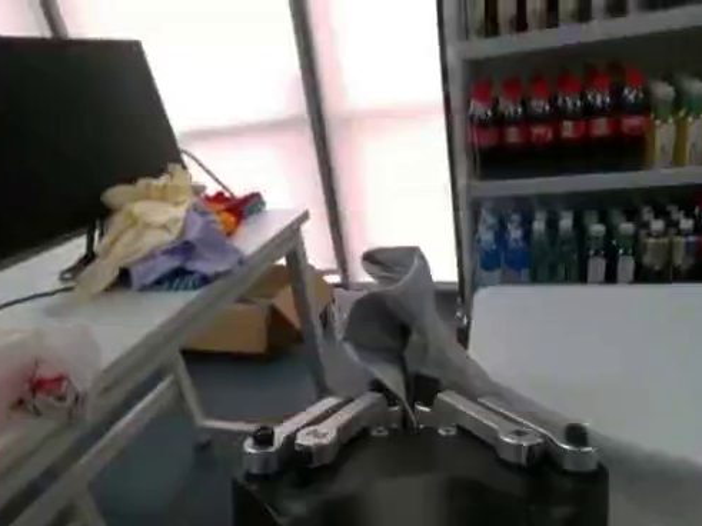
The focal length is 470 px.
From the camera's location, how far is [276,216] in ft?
3.514

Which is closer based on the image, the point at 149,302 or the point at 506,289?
the point at 506,289

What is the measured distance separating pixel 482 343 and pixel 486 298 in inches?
3.96

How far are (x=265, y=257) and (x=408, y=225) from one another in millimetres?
1196

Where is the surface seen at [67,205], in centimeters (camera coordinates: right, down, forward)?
(-48.7, -9.9, 83.7)

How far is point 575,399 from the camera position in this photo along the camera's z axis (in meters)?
0.387

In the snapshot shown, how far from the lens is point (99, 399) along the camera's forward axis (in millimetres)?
554

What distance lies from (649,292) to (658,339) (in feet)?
0.317

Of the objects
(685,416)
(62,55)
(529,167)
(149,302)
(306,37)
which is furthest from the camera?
(306,37)

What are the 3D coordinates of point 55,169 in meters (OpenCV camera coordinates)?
(-0.500, -0.158, 0.823)

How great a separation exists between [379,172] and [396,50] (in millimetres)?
470

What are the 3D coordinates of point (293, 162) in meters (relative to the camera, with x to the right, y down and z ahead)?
(-0.249, -0.444, 2.106)

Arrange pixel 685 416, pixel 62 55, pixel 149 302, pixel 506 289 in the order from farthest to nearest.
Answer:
pixel 62 55, pixel 149 302, pixel 506 289, pixel 685 416

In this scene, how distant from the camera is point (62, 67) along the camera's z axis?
855 mm

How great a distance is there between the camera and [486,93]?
4.169 ft

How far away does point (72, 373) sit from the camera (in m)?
0.504

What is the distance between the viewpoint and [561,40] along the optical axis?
1.113 metres

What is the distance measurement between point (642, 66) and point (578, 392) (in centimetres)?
131.8

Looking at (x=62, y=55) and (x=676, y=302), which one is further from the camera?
(x=62, y=55)

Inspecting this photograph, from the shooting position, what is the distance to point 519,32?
1.176 m

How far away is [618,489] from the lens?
0.303m

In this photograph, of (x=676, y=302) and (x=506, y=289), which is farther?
(x=506, y=289)

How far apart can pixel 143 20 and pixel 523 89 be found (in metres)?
1.685
